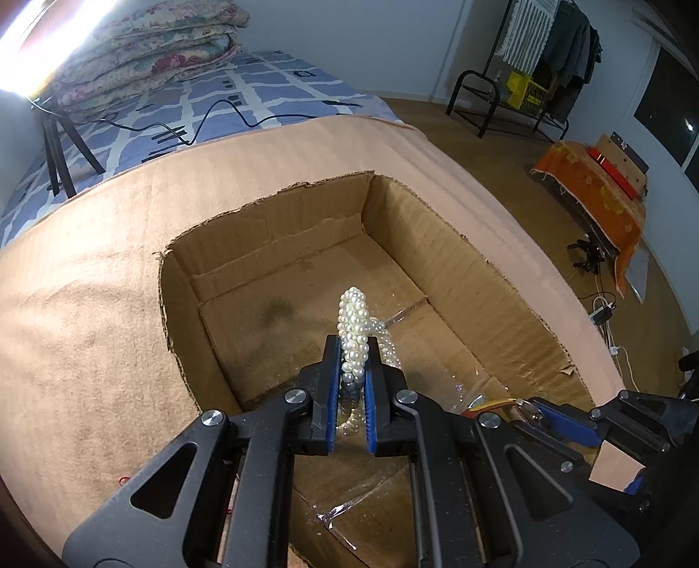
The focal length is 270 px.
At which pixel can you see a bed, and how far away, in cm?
[245, 88], 49.6 cm

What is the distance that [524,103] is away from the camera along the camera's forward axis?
1321 mm

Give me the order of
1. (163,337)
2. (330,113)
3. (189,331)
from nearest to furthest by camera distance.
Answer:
(189,331), (163,337), (330,113)

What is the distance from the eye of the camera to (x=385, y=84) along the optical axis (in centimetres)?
141.6

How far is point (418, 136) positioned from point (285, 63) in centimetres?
68.7

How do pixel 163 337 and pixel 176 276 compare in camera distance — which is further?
pixel 163 337

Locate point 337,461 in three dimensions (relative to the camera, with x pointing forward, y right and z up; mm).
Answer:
(129, -7, -106)

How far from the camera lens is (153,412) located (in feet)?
0.41

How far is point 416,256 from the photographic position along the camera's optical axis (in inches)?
7.92

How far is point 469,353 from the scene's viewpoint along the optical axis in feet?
0.60

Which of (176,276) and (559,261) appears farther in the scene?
(559,261)

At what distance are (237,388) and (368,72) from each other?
1.76 meters

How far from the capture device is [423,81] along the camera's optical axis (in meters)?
1.47

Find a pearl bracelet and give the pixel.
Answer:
[354,323]

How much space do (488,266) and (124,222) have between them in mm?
329

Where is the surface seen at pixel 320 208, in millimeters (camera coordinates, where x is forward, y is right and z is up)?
(191, -21, 50)

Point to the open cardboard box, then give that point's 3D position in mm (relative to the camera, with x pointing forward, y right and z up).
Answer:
(280,210), at (170, -46, 44)

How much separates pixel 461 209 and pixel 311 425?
28.8 cm

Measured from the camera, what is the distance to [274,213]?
168mm

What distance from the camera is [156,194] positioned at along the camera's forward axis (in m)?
0.23
